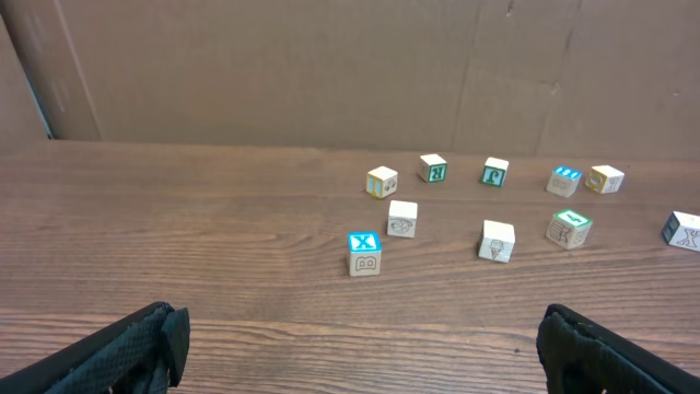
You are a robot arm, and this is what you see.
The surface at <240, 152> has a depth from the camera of 23.3 in.
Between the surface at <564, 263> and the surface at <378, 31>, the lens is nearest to the surface at <564, 263>.
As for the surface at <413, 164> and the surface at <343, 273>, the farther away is the surface at <413, 164>.
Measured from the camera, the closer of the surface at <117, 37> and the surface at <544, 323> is the surface at <544, 323>.
